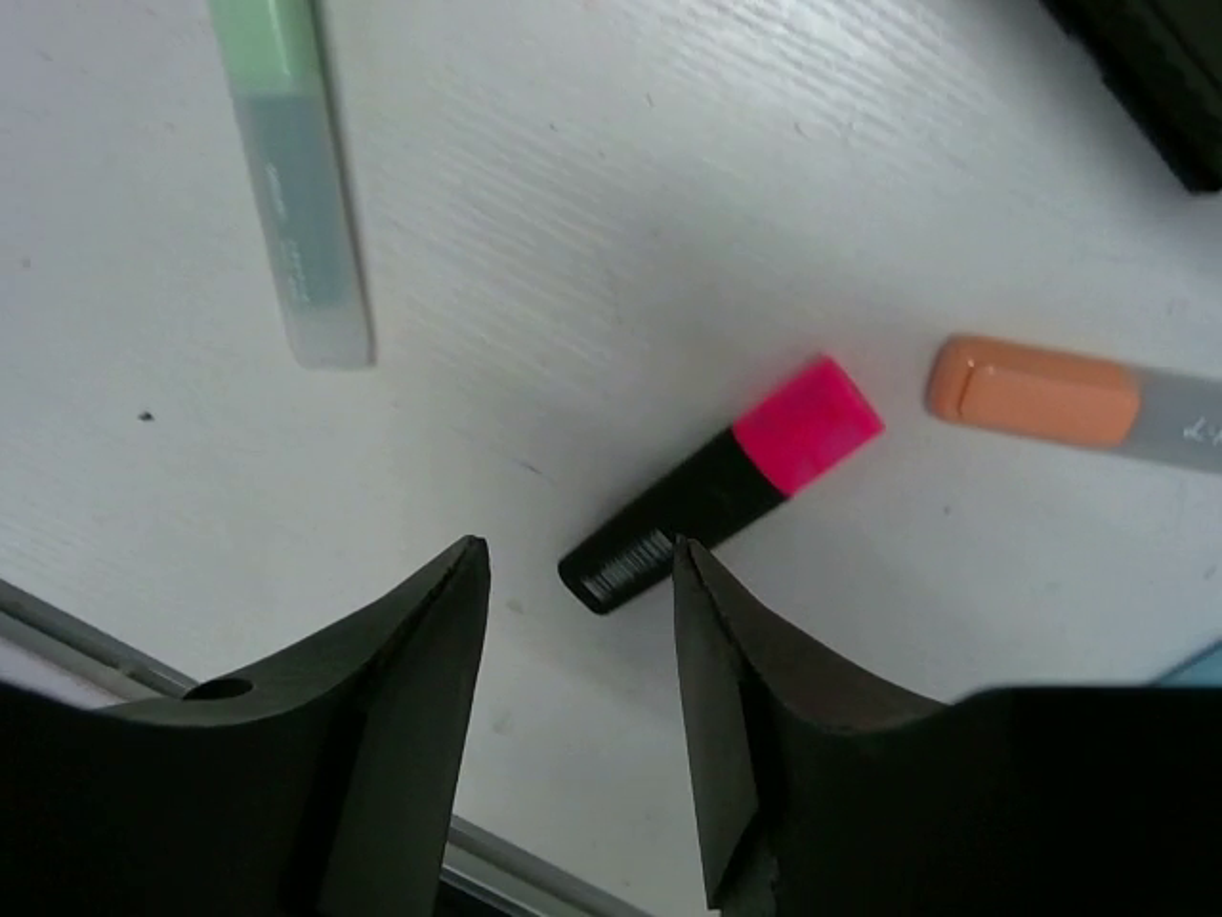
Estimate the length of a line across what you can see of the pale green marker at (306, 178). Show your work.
True span ≈ 2.3 cm
Endpoints: (254, 189), (340, 172)
Span in the image = √((340 - 254)² + (189 - 172)²) = 88 px
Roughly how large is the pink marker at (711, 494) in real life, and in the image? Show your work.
True span ≈ 10.4 cm
Endpoints: (575, 594), (856, 390)
Span in the image = √((856 - 575)² + (594 - 390)²) = 347 px
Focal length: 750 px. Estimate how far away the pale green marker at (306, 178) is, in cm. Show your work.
Distance = focal length × true span / span in the image = 750 × 2.3 / 88 = 19.6 cm
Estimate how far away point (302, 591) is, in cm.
27.0
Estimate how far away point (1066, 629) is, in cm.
22.6
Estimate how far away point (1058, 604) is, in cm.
22.3
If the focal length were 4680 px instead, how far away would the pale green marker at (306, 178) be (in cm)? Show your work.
Distance = focal length × true span / span in the image = 4680 × 2.3 / 88 = 122.3 cm
